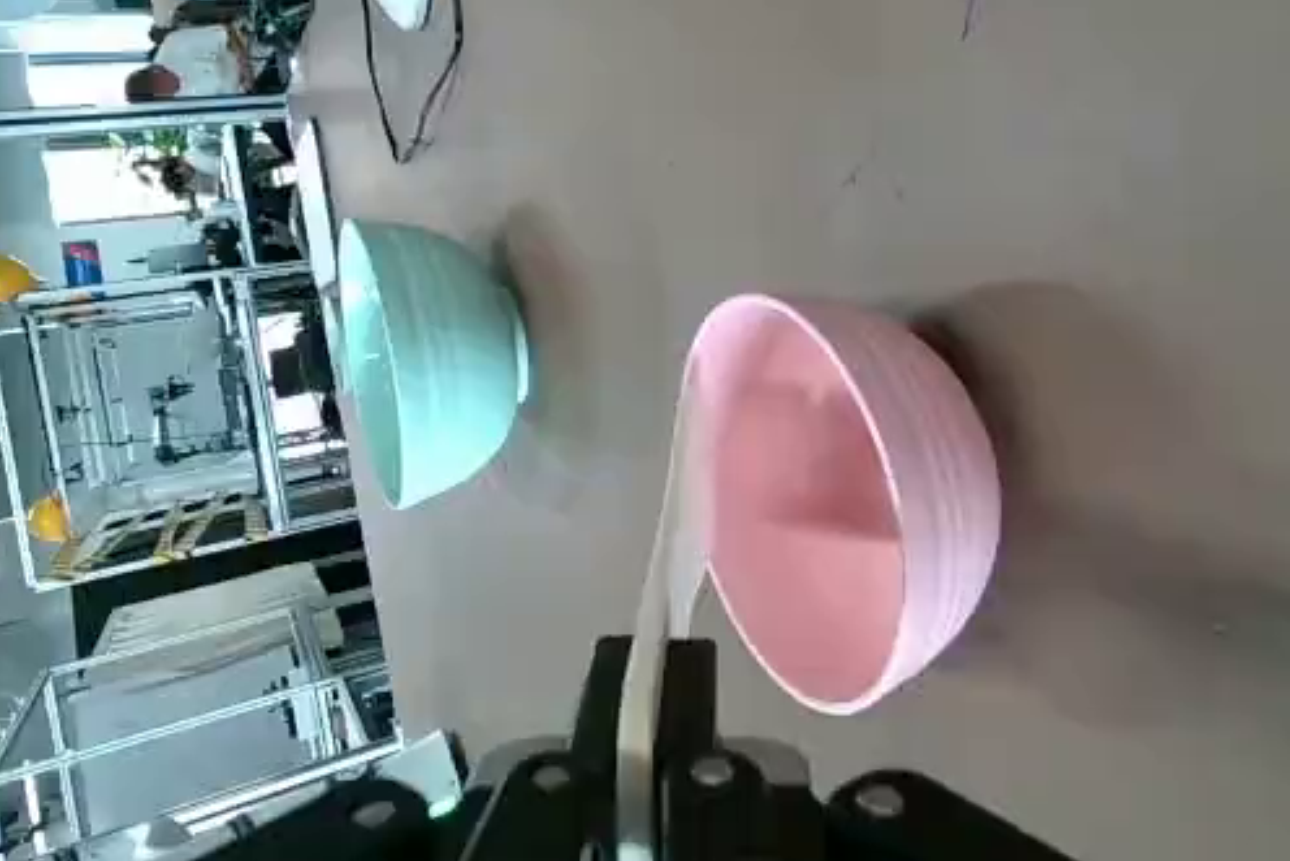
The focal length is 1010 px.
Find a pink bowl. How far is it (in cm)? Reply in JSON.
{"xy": [846, 466], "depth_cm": 32.8}
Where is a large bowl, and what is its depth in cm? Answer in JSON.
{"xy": [435, 334], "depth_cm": 60.6}
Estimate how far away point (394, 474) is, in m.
0.721
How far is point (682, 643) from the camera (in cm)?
14.6
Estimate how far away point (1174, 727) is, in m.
0.244
